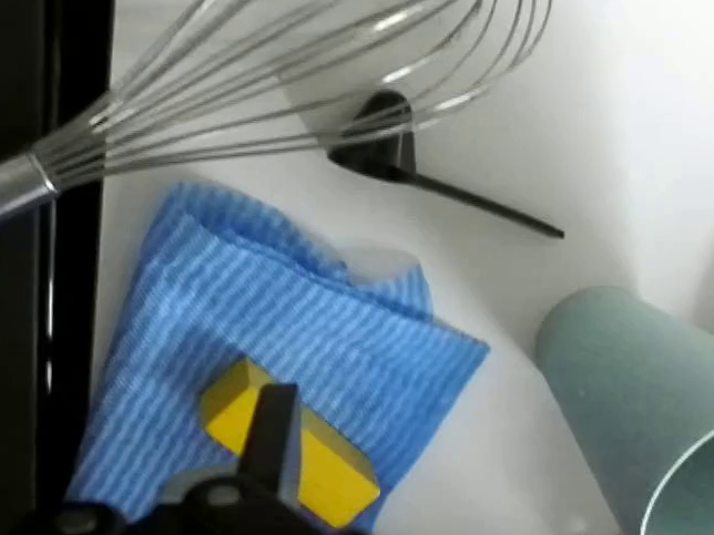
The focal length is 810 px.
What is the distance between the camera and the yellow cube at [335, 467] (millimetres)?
About 337 millimeters.

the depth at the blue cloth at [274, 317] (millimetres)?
About 327 millimeters.

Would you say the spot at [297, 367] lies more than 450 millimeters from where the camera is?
Nope.

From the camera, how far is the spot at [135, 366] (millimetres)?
About 322 millimeters.

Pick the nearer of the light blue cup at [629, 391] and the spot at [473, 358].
The light blue cup at [629, 391].

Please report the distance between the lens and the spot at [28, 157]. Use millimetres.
About 258 millimeters.

